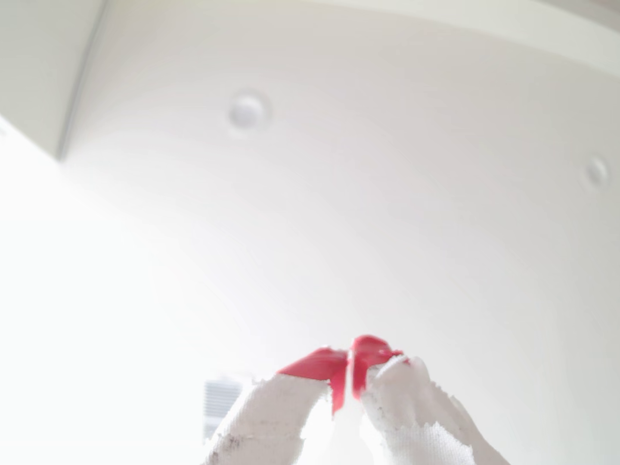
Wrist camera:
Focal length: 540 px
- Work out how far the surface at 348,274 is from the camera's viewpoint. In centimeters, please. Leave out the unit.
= 89.2
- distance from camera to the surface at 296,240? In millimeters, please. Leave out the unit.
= 890
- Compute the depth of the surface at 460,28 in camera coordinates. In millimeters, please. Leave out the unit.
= 945
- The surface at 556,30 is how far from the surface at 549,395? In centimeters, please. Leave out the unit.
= 73.9
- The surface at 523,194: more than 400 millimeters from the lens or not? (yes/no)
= Yes
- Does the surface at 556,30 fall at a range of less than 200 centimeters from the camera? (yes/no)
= Yes
